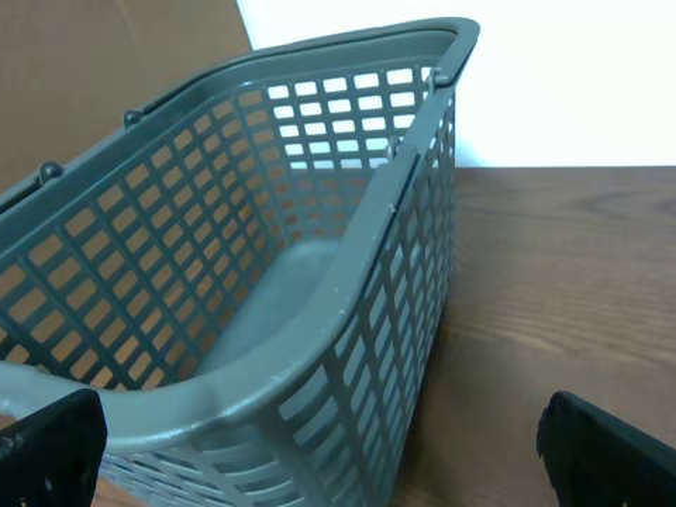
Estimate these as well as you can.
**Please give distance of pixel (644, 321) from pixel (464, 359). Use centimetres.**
16.9 cm

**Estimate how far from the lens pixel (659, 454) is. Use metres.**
0.068 m

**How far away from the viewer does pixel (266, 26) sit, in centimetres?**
70.8 cm

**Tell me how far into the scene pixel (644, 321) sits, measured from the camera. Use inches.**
17.2 in

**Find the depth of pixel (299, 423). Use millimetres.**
179 mm

